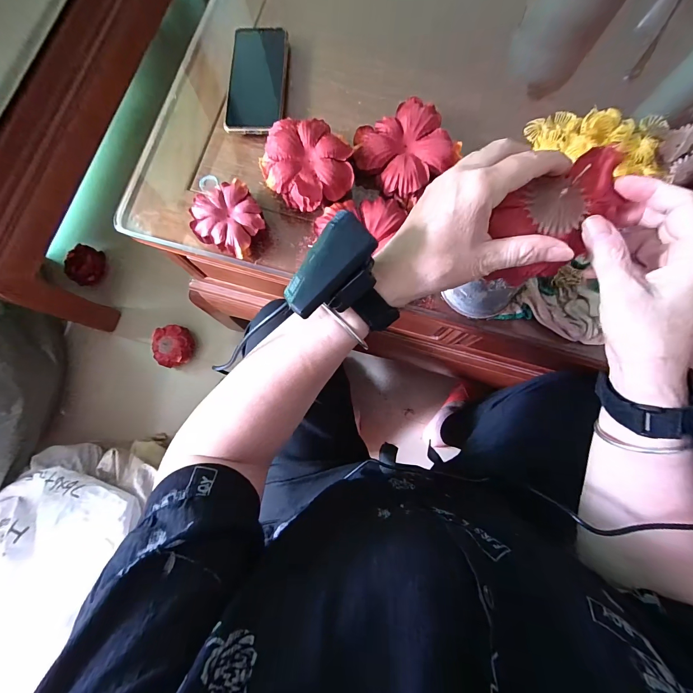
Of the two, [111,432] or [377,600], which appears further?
[111,432]

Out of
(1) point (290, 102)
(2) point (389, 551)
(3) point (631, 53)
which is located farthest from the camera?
(3) point (631, 53)

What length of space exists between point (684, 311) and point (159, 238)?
51.3cm

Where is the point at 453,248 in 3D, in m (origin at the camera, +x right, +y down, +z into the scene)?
(0.073, -0.067, 0.221)

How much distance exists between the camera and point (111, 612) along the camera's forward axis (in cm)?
16.3

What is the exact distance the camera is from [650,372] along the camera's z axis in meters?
0.221

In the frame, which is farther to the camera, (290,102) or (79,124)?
(79,124)

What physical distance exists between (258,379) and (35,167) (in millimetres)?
774

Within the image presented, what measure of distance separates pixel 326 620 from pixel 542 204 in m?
0.296

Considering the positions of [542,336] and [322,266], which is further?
[542,336]

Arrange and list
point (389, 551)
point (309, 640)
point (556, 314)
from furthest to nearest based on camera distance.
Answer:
point (556, 314) > point (389, 551) > point (309, 640)

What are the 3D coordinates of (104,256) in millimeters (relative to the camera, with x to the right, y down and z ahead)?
(-704, -262, 946)

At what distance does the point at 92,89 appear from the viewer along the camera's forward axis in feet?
2.294

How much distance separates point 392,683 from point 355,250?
0.729 ft

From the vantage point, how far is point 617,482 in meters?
0.271

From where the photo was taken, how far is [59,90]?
0.647 metres

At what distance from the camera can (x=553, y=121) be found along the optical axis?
1.372ft

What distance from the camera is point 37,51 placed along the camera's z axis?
606 millimetres

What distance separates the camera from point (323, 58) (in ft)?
1.497

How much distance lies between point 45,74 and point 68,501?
82.2 centimetres

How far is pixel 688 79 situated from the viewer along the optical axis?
50.4cm

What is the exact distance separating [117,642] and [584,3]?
960 mm

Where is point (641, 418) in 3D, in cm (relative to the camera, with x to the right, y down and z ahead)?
(21.4, 5.2, 23.5)
